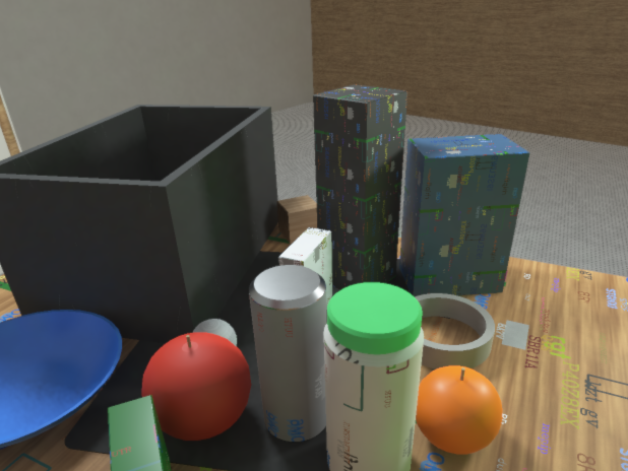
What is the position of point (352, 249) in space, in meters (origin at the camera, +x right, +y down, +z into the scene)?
(0.041, 0.015, 0.517)

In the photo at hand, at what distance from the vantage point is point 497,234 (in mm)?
504

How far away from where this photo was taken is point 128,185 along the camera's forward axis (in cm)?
40.2

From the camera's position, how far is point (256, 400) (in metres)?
0.405

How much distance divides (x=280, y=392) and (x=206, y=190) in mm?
222

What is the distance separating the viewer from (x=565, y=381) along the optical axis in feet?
1.363

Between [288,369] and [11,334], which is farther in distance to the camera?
[11,334]

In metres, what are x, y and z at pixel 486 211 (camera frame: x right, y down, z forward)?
(0.176, -0.024, 0.491)

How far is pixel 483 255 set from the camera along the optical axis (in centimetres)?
51.4

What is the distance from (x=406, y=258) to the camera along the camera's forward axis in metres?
0.551

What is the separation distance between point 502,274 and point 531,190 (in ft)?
7.727

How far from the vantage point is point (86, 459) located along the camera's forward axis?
35.8cm

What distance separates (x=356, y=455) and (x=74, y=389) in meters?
0.267

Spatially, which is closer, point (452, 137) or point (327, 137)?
point (327, 137)

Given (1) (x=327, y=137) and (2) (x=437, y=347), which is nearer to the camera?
(2) (x=437, y=347)

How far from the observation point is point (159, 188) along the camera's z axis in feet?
1.301

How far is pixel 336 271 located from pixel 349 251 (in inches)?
1.47
